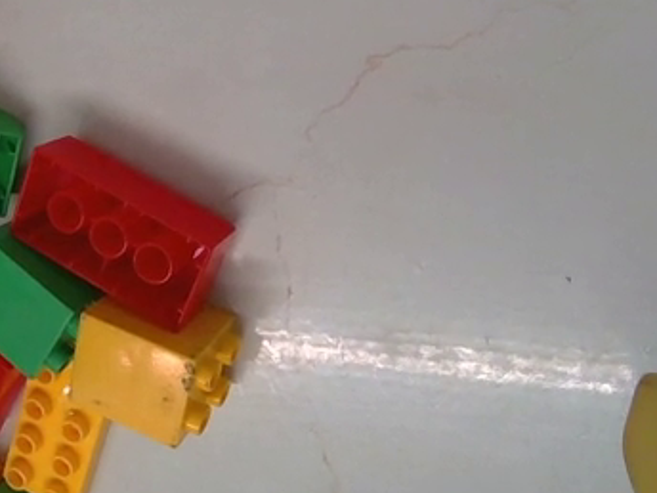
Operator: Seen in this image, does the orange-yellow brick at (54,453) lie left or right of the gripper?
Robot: Left.
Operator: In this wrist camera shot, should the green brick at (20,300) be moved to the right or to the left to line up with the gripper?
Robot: Right.
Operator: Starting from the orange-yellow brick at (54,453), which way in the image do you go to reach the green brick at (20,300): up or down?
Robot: Up.
